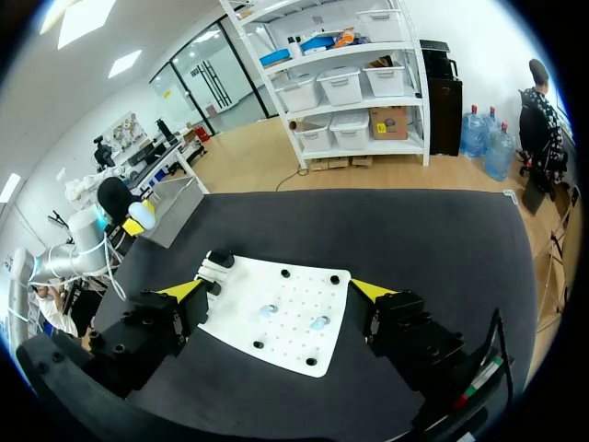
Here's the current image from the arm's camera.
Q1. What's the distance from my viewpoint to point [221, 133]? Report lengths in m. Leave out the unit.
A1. 4.06

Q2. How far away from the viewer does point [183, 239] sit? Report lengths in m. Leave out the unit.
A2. 0.49

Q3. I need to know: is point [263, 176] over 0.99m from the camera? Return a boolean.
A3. true

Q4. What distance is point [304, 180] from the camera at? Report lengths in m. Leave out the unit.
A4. 1.74

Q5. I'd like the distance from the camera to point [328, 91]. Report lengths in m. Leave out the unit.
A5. 1.13

